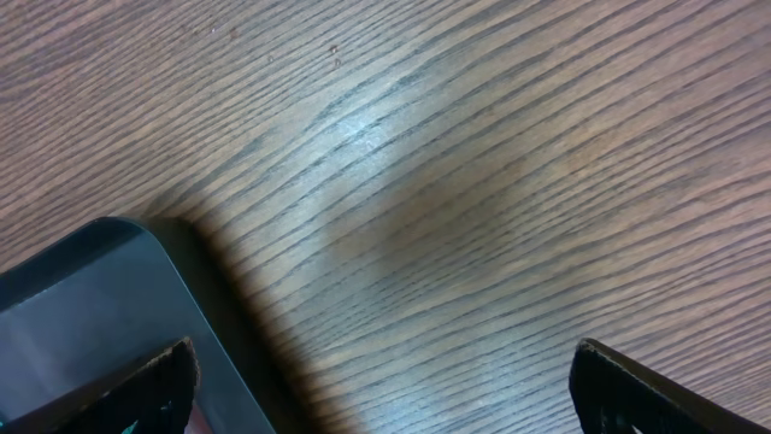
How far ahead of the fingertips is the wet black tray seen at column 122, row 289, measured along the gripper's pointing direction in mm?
Close to 107 millimetres.
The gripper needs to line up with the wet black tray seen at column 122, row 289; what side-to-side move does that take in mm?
For the wet black tray seen at column 122, row 289: 146 millimetres to the left.
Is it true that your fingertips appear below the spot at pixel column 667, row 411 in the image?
No.
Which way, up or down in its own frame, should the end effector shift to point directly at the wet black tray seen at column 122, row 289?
To aim directly at the wet black tray seen at column 122, row 289, the end effector must shift, in its own frame, down.
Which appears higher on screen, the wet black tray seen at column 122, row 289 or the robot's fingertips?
The wet black tray seen at column 122, row 289 is higher in the photo.
